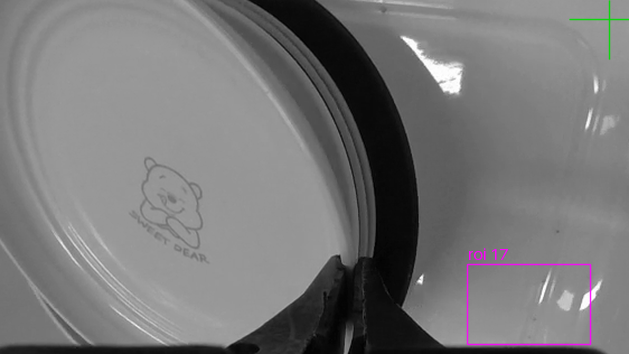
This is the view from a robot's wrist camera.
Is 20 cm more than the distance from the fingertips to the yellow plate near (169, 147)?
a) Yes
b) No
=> a
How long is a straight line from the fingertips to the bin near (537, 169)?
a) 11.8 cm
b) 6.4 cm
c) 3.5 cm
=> a
